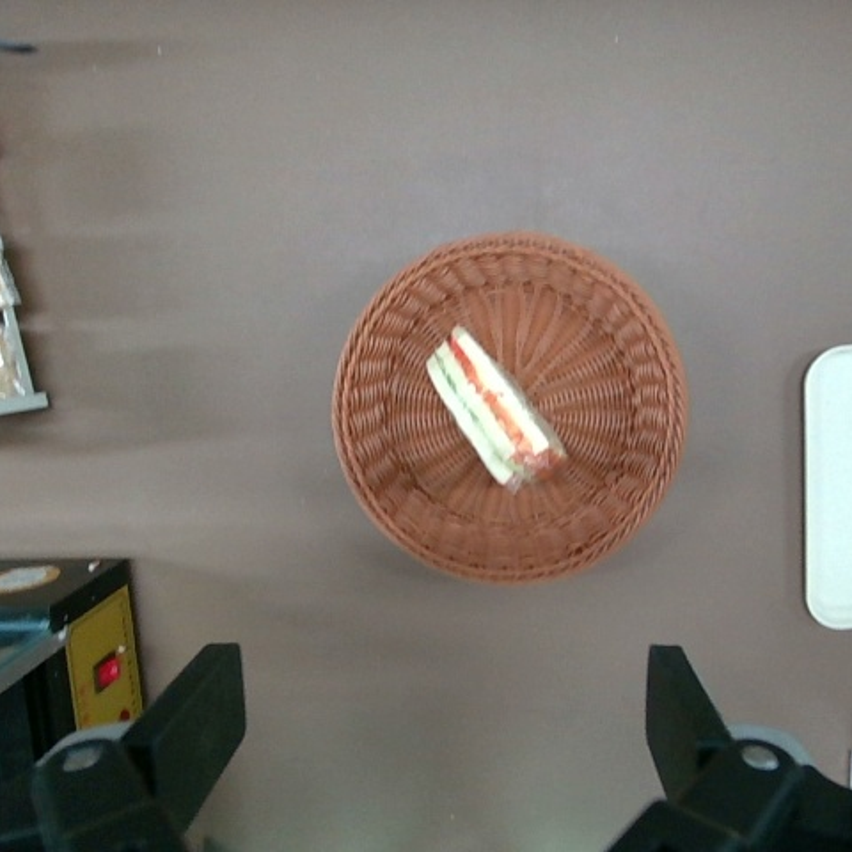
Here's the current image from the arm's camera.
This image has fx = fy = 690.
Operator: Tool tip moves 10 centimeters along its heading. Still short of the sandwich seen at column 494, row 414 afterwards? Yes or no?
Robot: yes
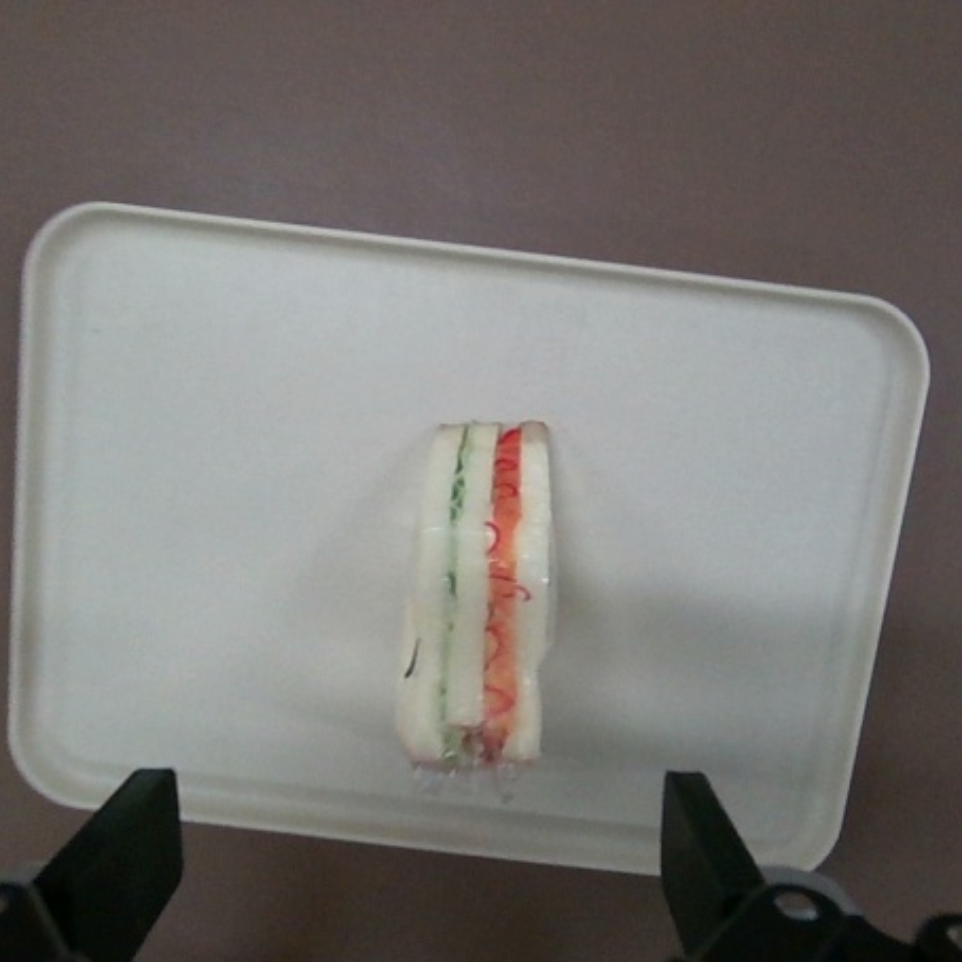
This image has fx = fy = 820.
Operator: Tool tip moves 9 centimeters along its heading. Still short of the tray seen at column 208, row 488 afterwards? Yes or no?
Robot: yes
